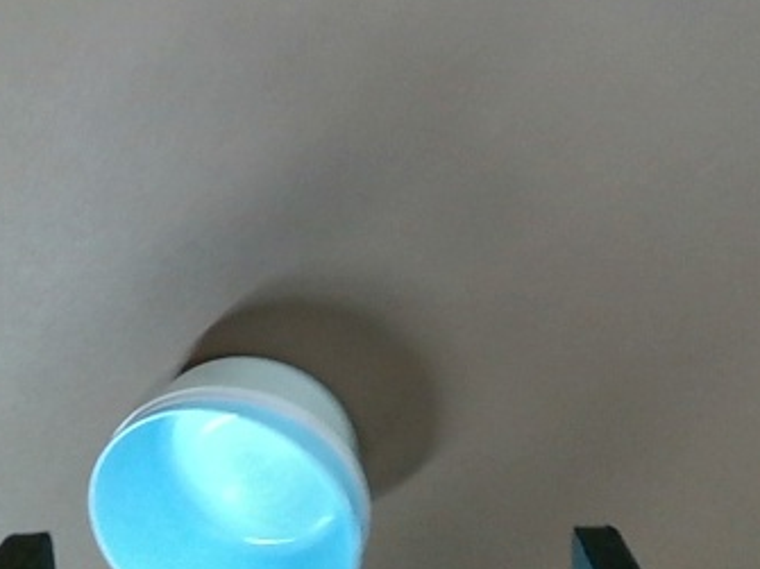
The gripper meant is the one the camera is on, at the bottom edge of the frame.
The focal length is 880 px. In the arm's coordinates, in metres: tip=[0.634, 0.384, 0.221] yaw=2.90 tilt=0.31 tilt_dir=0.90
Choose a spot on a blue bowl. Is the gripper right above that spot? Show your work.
Blue bowl: pixel (228, 529)
Where the gripper would land: (410, 163)
Error right in the image ≈ -0.080 m
Error up in the image ≈ -0.167 m
Image right, in the arm's axes = (cos(yaw), sin(yaw)) = (cos(2.90), sin(2.90)) = (-0.971, 0.239)
Image up, in the arm's axes = (-sin(yaw), cos(yaw)) = (-0.239, -0.971)
Move = error right × image right + error up × image up = -0.080 × (-0.971, 0.239) + (-0.167) × (-0.239, -0.971) = (0.118, 0.143) m
Target = tip + move = (0.634, 0.384) + (0.118, 0.143) = (0.752, 0.527) m
Length of the move = √(0.118² + 0.143²) = 0.185 m
Lined up (within 0.02 m)? 0.185 ≥ 0.02, so no
